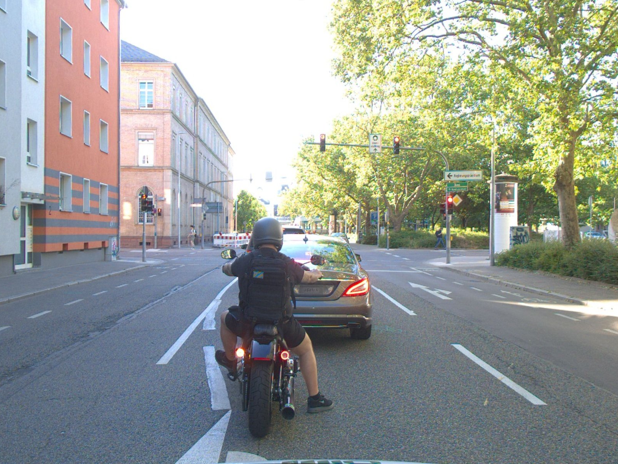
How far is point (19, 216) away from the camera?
19210 millimetres

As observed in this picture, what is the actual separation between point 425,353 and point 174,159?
44.8 meters

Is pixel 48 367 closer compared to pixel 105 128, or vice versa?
pixel 48 367

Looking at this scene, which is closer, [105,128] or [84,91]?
[84,91]

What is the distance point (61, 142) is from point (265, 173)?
29122 millimetres

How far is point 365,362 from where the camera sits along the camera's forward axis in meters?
7.35

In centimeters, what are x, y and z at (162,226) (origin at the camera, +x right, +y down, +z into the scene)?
(-1136, -45, 4799)

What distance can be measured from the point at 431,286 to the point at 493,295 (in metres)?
2.53

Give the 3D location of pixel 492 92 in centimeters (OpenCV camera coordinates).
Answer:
(742, -539, 2537)

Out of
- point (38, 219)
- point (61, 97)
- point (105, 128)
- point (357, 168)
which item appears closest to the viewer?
point (38, 219)

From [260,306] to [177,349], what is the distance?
145 inches

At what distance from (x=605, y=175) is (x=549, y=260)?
3.44m

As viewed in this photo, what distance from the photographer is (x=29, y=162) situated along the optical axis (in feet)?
68.9

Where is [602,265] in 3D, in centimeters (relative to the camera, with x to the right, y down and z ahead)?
(813, 88, 1741)

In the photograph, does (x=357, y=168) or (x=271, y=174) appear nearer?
(x=271, y=174)

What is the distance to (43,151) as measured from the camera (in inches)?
848

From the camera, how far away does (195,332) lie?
9.50 m

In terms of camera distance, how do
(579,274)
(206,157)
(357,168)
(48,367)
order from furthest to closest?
(206,157)
(357,168)
(579,274)
(48,367)

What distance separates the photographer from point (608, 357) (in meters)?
7.98

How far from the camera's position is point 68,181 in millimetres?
24274

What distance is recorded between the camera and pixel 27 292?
15.0m

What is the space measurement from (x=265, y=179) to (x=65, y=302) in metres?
39.0

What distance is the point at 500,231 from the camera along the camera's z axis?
3239 cm
